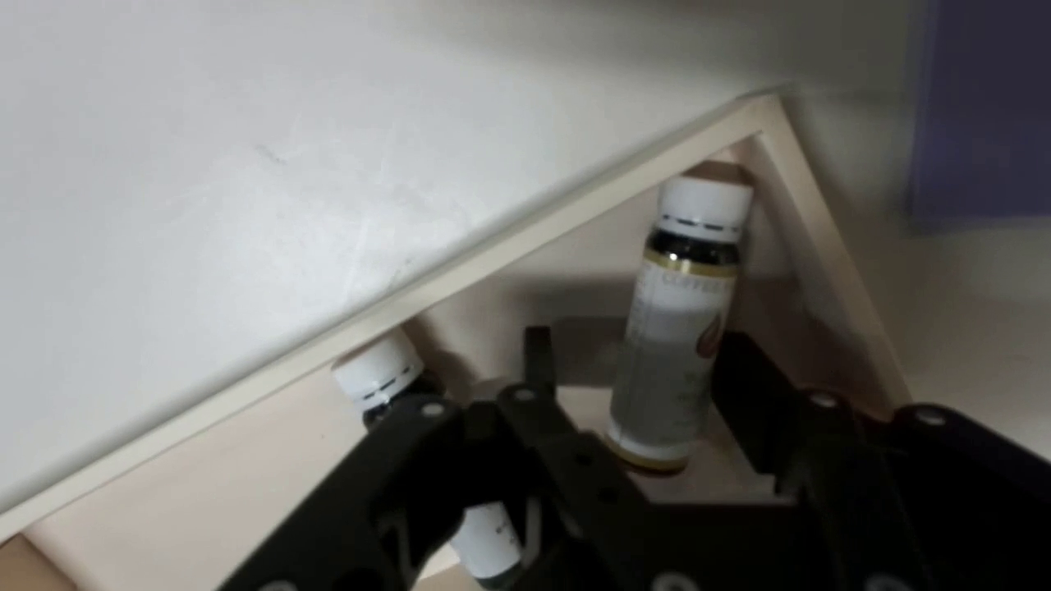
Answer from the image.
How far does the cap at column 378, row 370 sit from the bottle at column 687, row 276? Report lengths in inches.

3.3 in.

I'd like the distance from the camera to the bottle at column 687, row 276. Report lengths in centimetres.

14.5 cm.

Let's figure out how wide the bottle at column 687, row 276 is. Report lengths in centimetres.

2.3 cm.

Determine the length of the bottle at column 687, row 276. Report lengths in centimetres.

8.1 cm.

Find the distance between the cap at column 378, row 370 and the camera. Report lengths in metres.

0.158 m.

